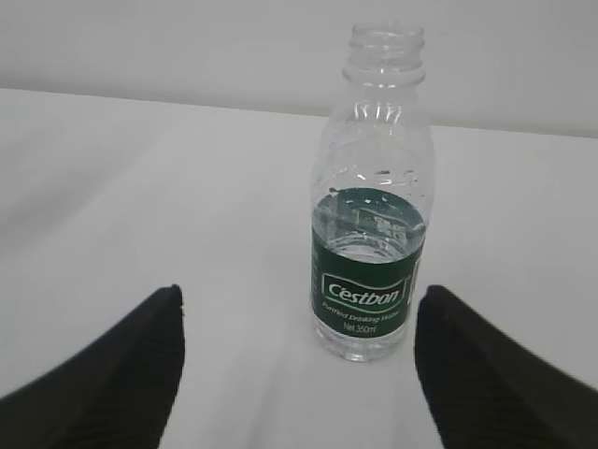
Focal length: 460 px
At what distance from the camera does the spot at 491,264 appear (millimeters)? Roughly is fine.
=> 315mm
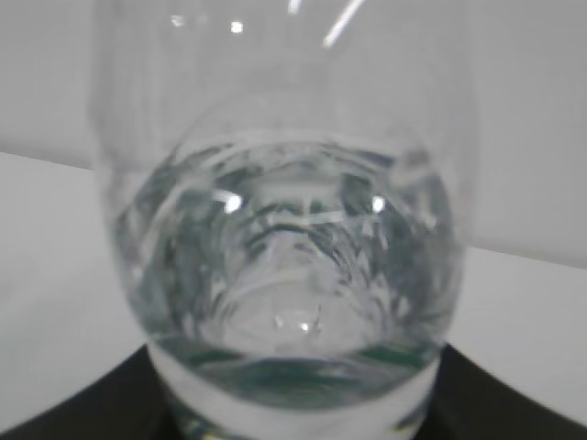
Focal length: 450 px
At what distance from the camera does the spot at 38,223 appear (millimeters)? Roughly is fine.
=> 488mm
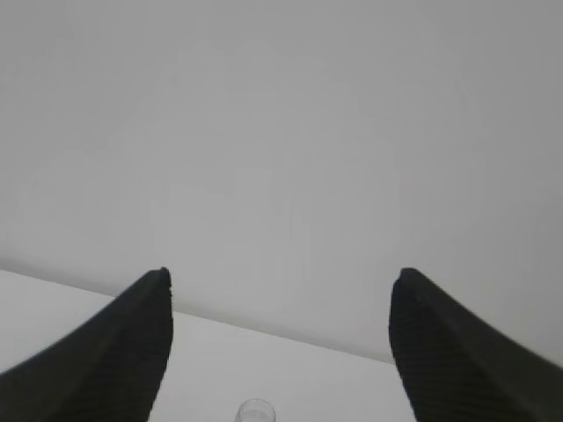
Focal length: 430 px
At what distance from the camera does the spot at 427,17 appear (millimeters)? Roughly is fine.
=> 442mm
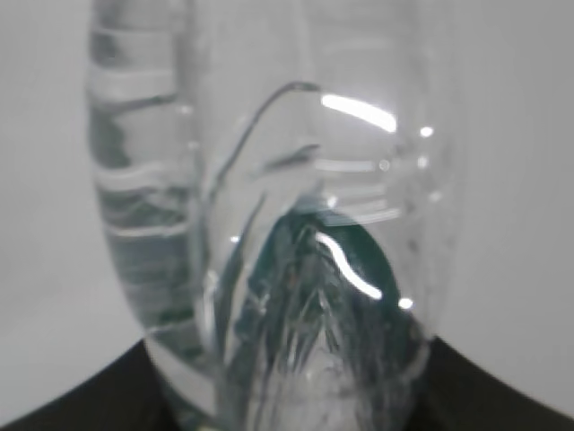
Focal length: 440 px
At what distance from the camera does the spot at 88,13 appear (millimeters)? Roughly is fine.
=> 304mm
